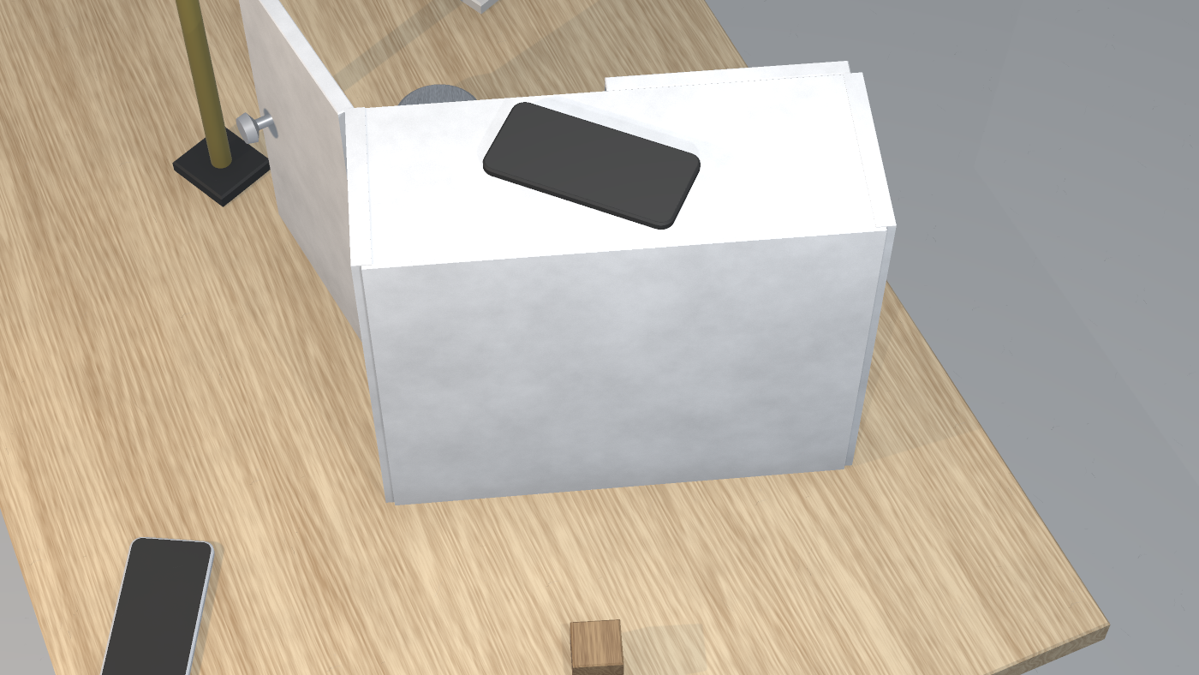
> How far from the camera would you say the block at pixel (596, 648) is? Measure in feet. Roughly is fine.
Approximately 6 feet.
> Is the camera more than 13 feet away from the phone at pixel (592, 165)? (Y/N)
N.
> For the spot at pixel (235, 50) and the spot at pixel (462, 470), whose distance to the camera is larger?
The spot at pixel (235, 50).
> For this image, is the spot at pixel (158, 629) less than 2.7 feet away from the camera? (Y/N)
N.
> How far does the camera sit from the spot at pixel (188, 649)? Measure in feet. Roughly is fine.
Approximately 6 feet.
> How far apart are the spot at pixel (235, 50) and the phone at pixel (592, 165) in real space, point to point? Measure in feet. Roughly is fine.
Approximately 2 feet.
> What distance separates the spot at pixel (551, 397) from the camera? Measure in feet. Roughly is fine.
Approximately 6 feet.
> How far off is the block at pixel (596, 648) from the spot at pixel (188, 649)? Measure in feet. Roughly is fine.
Approximately 1 foot.
